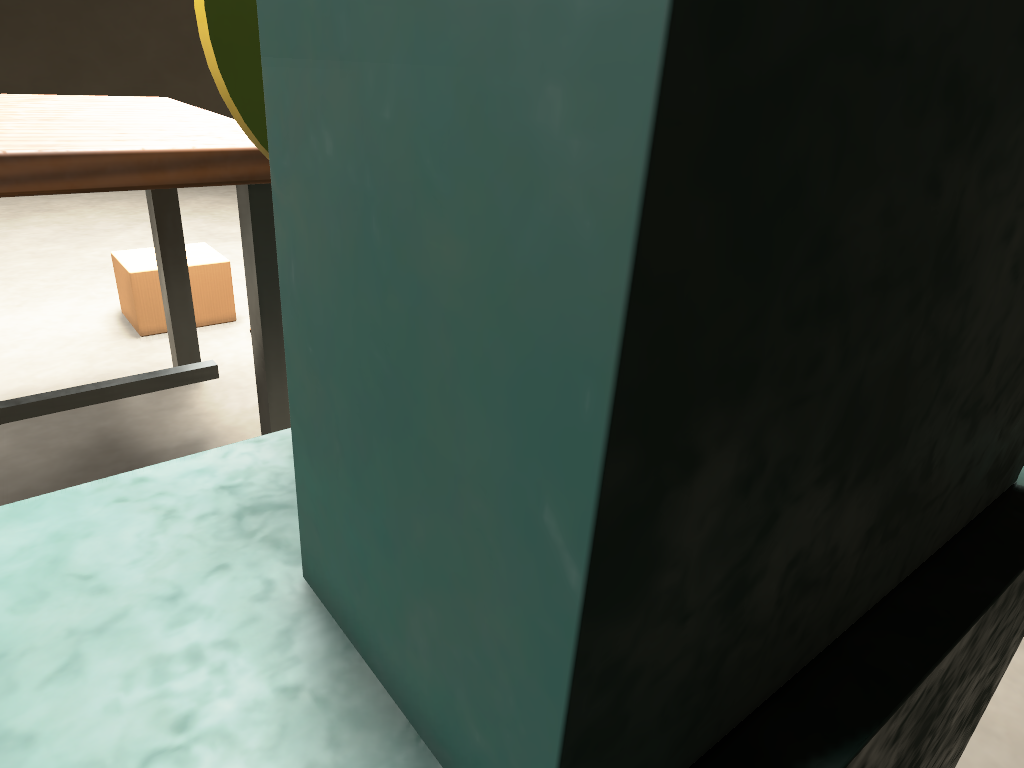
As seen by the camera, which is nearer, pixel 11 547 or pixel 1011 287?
pixel 1011 287

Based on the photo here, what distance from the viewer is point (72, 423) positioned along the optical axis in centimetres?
196.2

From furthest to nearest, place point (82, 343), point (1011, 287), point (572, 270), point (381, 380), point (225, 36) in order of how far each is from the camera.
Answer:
point (82, 343), point (225, 36), point (1011, 287), point (381, 380), point (572, 270)

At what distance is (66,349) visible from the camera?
2.398 metres

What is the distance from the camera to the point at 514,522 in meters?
0.250

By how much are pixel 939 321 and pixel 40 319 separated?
3.040 meters

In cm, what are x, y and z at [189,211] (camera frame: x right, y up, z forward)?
(-202.1, 108.1, 432.3)

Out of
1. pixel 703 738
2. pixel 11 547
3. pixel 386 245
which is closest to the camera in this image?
pixel 386 245

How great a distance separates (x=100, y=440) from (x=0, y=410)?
0.326m

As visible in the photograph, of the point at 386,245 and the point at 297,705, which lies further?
the point at 297,705

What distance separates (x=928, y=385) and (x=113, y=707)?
1.558 feet

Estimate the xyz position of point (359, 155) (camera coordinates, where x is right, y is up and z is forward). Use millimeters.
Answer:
(-62, 92, 279)

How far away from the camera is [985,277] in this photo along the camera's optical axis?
1.196 feet

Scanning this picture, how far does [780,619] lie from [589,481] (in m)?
0.216

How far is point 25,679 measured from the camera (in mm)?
386

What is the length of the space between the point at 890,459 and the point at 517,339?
266 mm

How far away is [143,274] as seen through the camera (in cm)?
245.4

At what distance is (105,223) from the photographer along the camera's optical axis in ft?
12.892

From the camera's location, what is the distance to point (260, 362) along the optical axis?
1.522 meters

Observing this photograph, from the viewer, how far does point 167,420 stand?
6.604ft

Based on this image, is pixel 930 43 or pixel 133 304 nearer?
pixel 930 43

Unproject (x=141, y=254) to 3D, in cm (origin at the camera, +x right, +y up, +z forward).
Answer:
(-140.4, 49.1, 261.4)

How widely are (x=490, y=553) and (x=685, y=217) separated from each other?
149 mm
